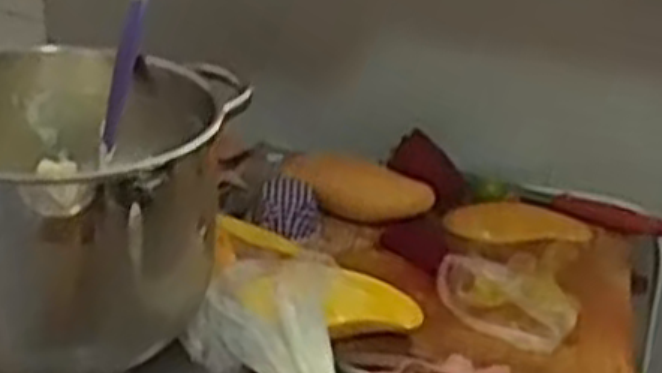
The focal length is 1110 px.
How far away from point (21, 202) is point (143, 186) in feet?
0.29

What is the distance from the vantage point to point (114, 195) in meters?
0.72

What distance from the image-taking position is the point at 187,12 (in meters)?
1.20

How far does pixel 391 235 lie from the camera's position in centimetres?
101.7

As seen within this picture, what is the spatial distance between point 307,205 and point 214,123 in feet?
0.84

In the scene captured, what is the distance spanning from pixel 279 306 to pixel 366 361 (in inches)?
3.66

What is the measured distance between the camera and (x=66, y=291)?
73.7 cm

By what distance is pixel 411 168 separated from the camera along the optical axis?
3.482ft

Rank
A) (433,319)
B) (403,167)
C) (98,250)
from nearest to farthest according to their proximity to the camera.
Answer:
(98,250) → (433,319) → (403,167)

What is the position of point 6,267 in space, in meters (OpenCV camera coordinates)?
(-0.217, 0.054, 0.731)

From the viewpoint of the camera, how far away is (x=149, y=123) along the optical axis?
83.3cm

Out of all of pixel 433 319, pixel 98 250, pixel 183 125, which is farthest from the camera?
pixel 433 319

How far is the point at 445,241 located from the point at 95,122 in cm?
36.2

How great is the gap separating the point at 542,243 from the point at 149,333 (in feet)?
1.34

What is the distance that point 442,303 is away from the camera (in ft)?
3.00

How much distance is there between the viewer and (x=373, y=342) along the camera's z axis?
2.836 feet

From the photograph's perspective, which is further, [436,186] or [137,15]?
[436,186]

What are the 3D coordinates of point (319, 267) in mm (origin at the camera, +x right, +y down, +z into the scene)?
(-9, 61, 842)

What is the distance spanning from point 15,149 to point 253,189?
0.25 m

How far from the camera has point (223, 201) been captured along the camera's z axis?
102.9cm

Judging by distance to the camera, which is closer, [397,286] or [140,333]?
[140,333]

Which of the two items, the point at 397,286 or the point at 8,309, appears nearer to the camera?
the point at 8,309

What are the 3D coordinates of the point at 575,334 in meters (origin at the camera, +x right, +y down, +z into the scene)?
(0.191, 0.116, 0.883)
